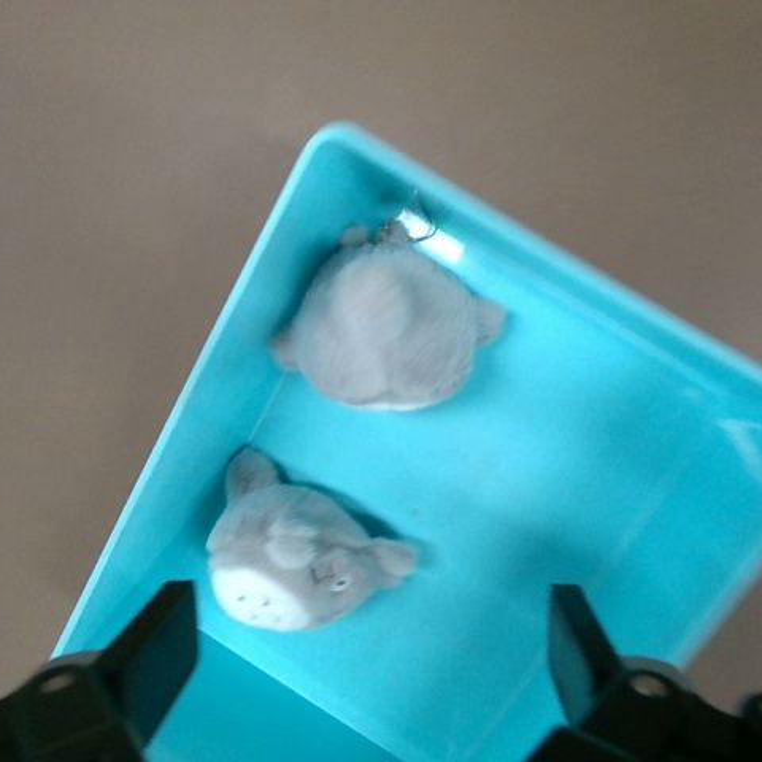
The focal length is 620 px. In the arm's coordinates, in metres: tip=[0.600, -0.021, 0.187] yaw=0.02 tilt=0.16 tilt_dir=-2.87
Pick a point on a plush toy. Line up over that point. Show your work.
Plush toy: pixel (296, 564)
Spot straight below the gripper: (445, 451)
Error right in the image ≈ -0.067 m
Error up in the image ≈ -0.041 m
Image right, in the arm's axes = (cos(yaw), sin(yaw)) = (cos(0.02), sin(0.02)) = (1.000, 0.020)
Image up, in the arm's axes = (-sin(yaw), cos(yaw)) = (-0.020, 1.000)
Move = error right × image right + error up × image up = -0.067 × (1.000, 0.020) + (-0.041) × (-0.020, 1.000) = (-0.066, -0.042) m
Goal = tip + move = (0.600, -0.021) + (-0.066, -0.042) = (0.534, -0.063) m
Distance to move = √((-0.066)² + (-0.042)²) = 0.078 m
Already lined up (within 0.02 m)? 0.078 ≥ 0.02, so no
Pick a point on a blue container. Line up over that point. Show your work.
Blue container: pixel (616, 456)
Spot straight below the gripper: (445, 451)
Error right in the image ≈ 0.096 m
Error up in the image ≈ -0.001 m
Image right, in the arm's axes = (cos(yaw), sin(yaw)) = (cos(0.02), sin(0.02)) = (1.000, 0.020)
Image up, in the arm's axes = (-sin(yaw), cos(yaw)) = (-0.020, 1.000)
Move = error right × image right + error up × image up = 0.096 × (1.000, 0.020) + (-0.001) × (-0.020, 1.000) = (0.096, 0.001) m
Goal = tip + move = (0.600, -0.021) + (0.096, 0.001) = (0.696, -0.020) m
Distance to move = √(0.096² + 0.001²) = 0.096 m
Already lined up (within 0.02 m)? 0.096 ≥ 0.02, so no
